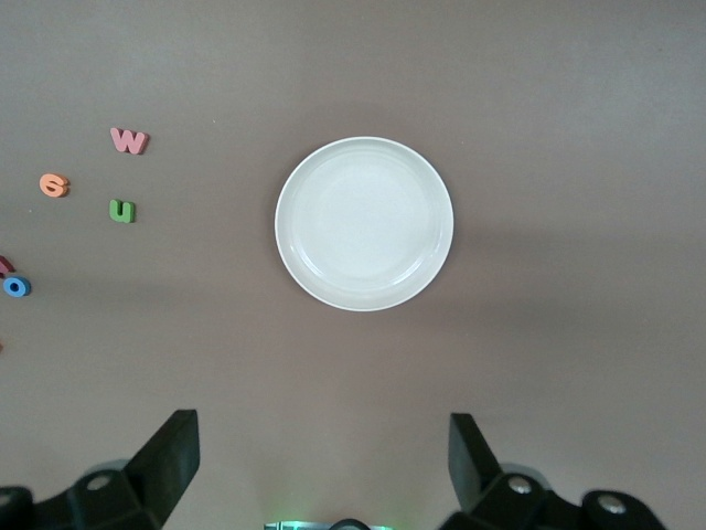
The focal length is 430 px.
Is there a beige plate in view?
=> yes
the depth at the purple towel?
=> no purple towel in view
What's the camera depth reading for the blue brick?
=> not in view
